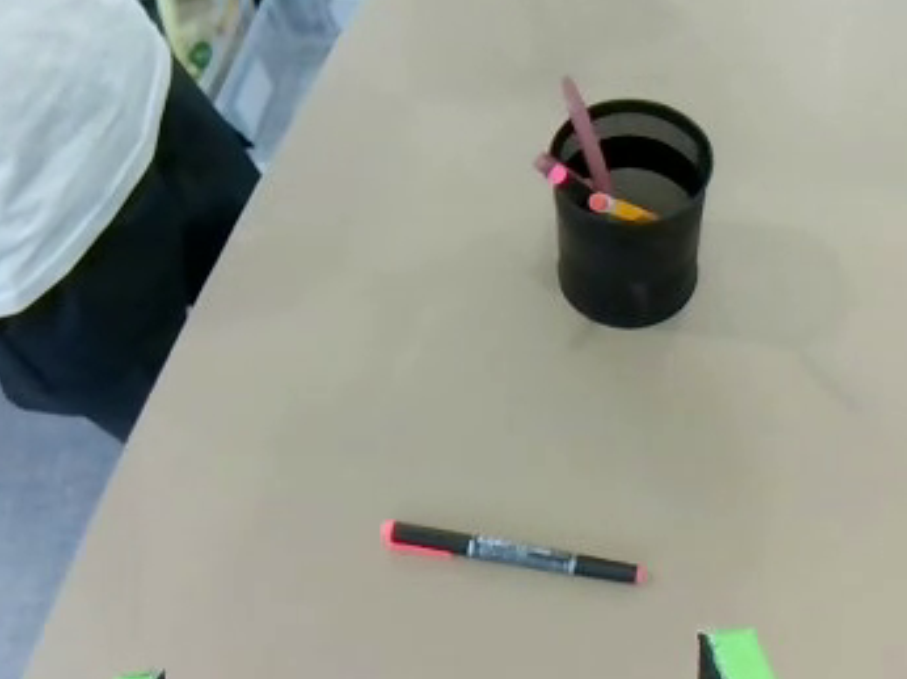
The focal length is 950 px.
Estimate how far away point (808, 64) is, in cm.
59.4
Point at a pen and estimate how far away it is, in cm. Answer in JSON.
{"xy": [507, 554], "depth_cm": 47.8}
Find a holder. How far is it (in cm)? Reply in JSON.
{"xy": [633, 247], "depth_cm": 46.4}
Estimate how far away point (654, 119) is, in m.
0.477
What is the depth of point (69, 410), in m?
0.936
